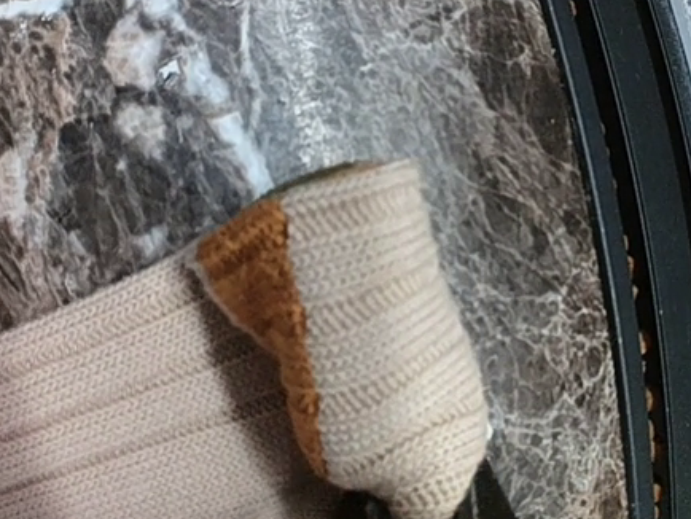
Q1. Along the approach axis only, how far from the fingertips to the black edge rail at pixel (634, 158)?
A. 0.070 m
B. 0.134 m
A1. A

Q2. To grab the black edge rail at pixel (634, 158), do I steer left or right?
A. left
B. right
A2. B

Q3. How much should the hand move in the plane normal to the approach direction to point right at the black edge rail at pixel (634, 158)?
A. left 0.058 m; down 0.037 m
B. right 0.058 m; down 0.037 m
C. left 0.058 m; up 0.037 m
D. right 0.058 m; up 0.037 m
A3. D

